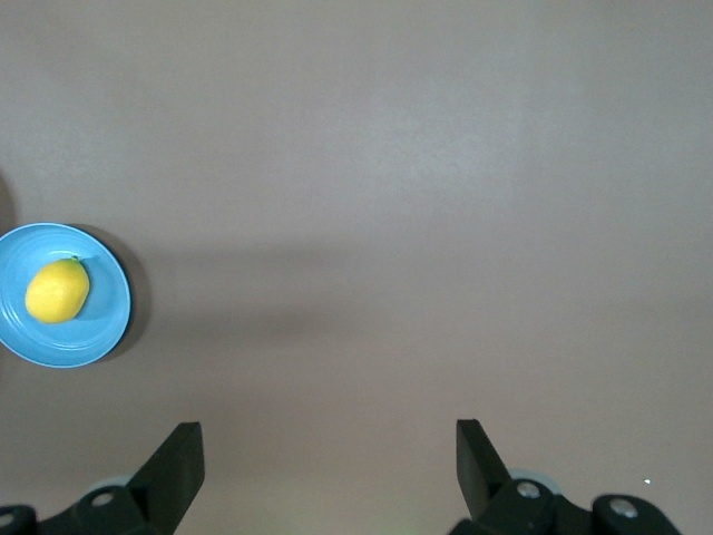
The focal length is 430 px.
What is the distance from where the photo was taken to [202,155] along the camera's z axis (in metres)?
0.564

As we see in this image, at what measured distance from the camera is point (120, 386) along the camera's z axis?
0.620 meters

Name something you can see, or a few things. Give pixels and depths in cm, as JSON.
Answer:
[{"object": "lemon", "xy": [57, 291], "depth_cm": 53.1}, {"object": "blue plate", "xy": [107, 327], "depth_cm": 58.8}]

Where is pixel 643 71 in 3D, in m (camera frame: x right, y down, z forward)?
(0.367, -0.255, 0.551)

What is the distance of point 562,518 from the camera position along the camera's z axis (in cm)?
9.9

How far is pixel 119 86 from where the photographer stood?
1.799 ft

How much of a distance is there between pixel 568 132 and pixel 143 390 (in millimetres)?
691

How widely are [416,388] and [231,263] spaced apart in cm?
31.7

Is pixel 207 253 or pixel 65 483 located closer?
pixel 207 253

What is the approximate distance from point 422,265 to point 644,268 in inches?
12.27

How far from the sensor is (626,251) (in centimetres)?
59.3

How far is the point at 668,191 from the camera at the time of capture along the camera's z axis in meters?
0.579

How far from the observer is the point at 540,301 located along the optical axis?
0.604 m

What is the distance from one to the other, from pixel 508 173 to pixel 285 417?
0.465m

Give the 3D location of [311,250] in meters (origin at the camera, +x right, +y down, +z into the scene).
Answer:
(-0.065, -0.026, 0.588)

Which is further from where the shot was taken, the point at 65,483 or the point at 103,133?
the point at 65,483

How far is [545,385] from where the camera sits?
0.626m
